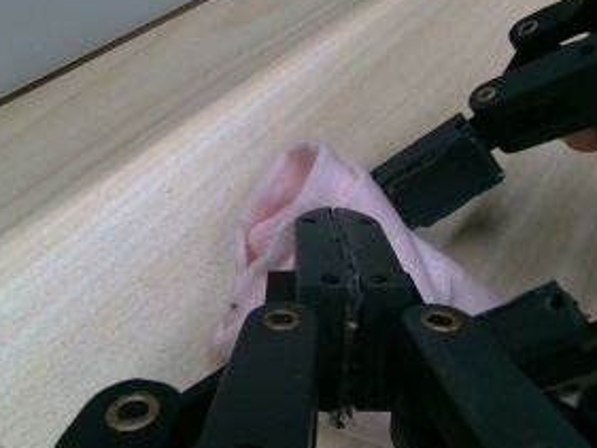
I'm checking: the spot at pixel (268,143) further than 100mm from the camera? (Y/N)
Y
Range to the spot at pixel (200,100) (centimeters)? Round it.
16cm
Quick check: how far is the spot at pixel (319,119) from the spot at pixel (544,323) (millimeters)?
111mm
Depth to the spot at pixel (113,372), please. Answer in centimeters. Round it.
11cm
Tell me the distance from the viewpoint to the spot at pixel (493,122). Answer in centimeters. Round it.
12cm
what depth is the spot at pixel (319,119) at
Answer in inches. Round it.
7in
